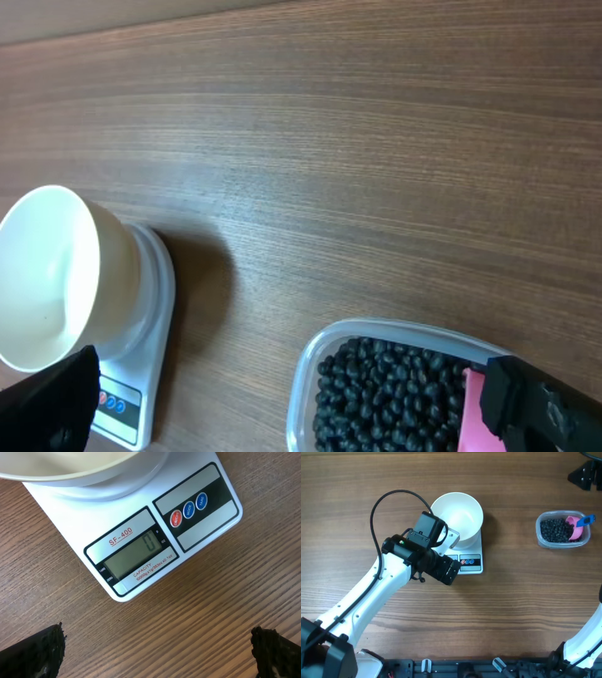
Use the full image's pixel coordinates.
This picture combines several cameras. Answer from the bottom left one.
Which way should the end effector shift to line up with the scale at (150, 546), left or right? Left.
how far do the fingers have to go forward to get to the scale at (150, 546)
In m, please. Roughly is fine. 0.10 metres.
